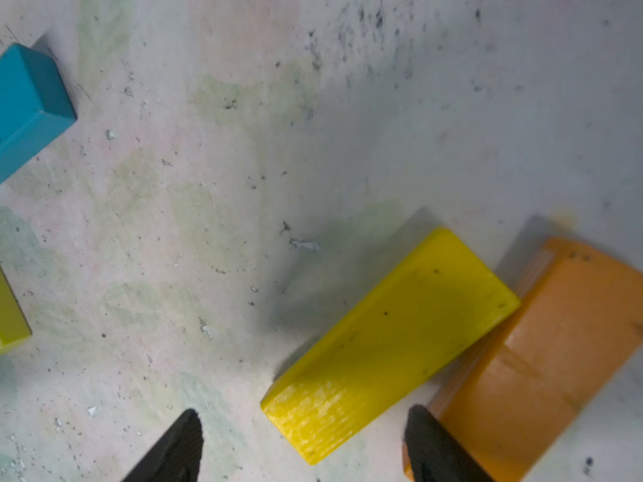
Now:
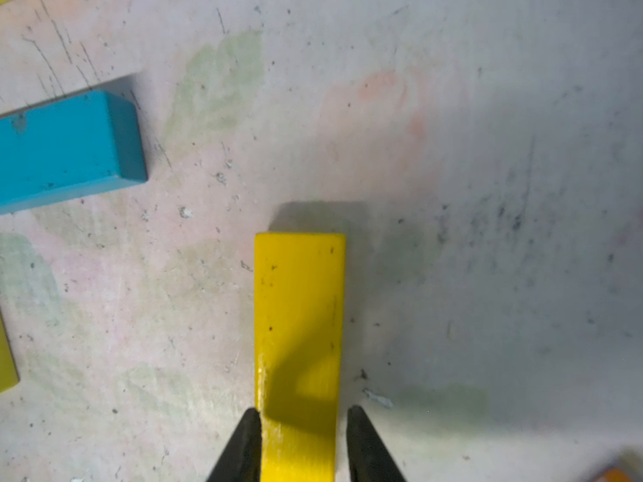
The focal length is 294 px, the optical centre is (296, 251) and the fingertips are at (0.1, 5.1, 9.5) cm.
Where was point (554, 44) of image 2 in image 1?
out of view
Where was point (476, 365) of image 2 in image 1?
[381, 177]
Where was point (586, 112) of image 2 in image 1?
out of view
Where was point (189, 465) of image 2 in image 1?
[170, 366]
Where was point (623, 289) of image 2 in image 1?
[501, 44]
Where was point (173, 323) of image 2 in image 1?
[126, 238]
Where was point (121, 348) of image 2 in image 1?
[94, 276]
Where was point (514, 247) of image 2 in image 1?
[383, 44]
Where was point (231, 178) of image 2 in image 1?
[136, 87]
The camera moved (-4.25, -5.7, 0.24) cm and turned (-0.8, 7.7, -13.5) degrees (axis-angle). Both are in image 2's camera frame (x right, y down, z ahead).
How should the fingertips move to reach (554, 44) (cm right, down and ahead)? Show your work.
Match in image 1: out of view, so can't triangulate
Estimated depth ~ 9.1 cm
Right of the camera ~ 8.0 cm
Down from the camera ~ -6.0 cm
Offset = (right, down, depth) - fingertips = (8.0, -6.0, 9.1) - (0.1, 5.1, 9.5) = (7.9, -11.1, -0.4) cm
Between the fingers? no
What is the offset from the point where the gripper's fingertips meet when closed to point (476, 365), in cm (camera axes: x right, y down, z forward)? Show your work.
Match in image 1: (381, 177)
Lens distortion: small
With the camera's turn undone = (381, 177) rotated by (0.8, -7.7, 13.5) degrees = (355, 192)
Shift in y = 192 - 365 = -173 px
Pixels from centre = 192 - 251 = -59 px
Depth = (focal length * move down - pixels from centre * move ahead) / shift = (294 * (-5.7) - (-59) * 0.24) / (-173) = (-1675.8 - (-14.16)) / (-173) = -1661.64 / (-173) = 9.6 cm
Right of the camera ~ 5.9 cm
Down from the camera ~ 3.5 cm
Offset = (right, down, depth) - fingertips = (5.9, 3.5, 9.6) - (0.1, 5.1, 9.5) = (5.8, -1.6, 0.1) cm
Between the fingers? no
